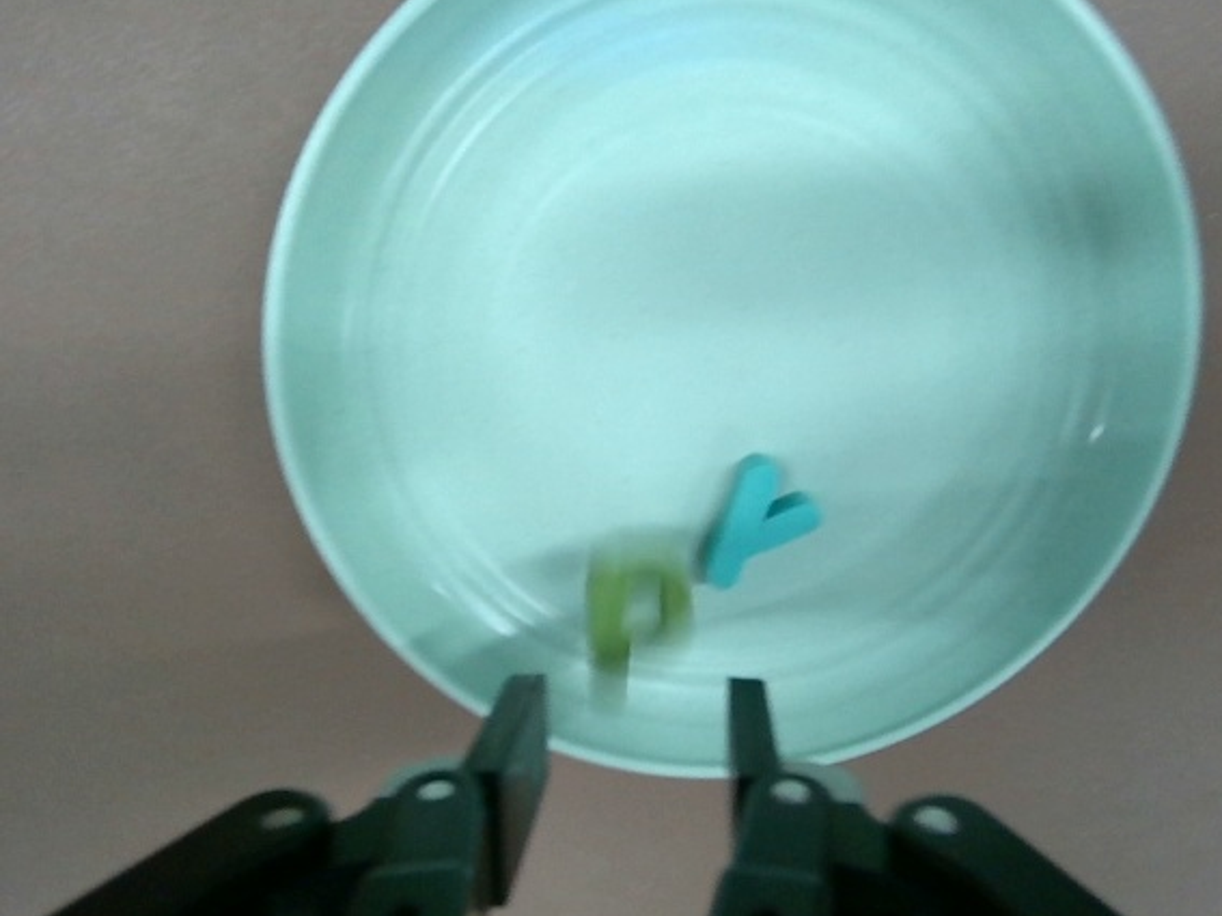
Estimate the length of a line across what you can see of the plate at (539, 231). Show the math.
Real size ≈ 19.6 cm
Opposite edges: (264, 341), (1197, 341)
Size in pixels = 1197 − 264 = 933 px
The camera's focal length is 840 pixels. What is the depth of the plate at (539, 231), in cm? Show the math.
Depth = focal length × real size ÷ size in pixels = 840 × 19.6 ÷ 933 = 17.6 cm
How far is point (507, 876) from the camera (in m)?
0.13
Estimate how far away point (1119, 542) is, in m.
0.20
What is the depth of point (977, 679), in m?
0.21
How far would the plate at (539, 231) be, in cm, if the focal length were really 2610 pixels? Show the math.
Depth = focal length × real size ÷ size in pixels = 2610 × 19.6 ÷ 933 = 54.8 cm
